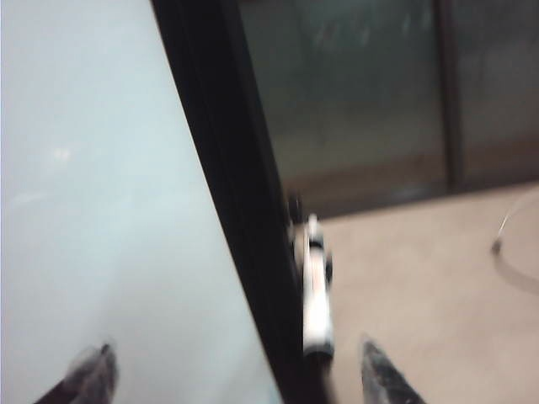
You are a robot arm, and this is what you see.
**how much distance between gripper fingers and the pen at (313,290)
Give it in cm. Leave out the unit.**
13.1

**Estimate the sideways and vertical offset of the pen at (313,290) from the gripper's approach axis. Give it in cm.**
right: 3.0; down: 7.9

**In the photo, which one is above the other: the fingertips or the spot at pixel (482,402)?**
the fingertips

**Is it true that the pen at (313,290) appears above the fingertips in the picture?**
yes

